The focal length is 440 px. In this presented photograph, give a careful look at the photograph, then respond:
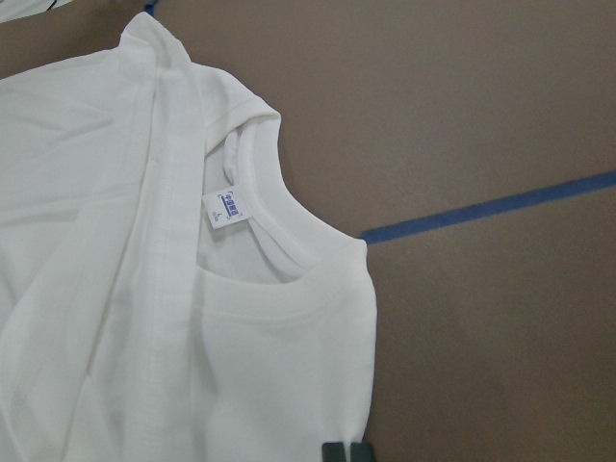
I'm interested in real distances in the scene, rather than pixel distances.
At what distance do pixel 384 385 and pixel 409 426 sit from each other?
0.021m

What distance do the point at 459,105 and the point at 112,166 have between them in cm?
24.7

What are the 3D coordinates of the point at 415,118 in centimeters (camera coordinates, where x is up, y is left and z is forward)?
(7.7, -7.4, 31.0)

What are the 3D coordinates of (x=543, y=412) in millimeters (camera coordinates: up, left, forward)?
(-79, -101, 192)

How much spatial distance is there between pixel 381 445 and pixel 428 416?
0.96 inches

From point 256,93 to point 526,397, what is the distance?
0.910ft

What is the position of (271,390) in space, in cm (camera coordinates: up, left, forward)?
(-7.2, 1.7, 19.9)

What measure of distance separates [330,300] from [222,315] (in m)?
0.058

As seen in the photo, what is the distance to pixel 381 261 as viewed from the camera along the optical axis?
24.7 centimetres

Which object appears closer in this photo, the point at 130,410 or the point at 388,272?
the point at 130,410

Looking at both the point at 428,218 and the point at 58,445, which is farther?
the point at 428,218

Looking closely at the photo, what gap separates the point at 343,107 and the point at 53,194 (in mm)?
214

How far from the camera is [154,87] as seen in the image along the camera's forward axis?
13.96 inches

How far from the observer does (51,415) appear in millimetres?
215

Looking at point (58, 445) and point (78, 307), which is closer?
point (58, 445)

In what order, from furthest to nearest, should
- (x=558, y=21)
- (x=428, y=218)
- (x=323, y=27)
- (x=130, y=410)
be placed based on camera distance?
(x=323, y=27), (x=558, y=21), (x=428, y=218), (x=130, y=410)

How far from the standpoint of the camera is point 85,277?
26.1 cm

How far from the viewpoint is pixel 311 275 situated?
228 mm

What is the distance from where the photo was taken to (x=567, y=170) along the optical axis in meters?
0.265

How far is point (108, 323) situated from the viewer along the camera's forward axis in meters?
0.244

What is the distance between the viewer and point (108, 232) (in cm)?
27.8

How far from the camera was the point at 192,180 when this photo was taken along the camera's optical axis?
290 mm

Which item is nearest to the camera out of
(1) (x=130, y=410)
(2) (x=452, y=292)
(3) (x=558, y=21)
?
(1) (x=130, y=410)
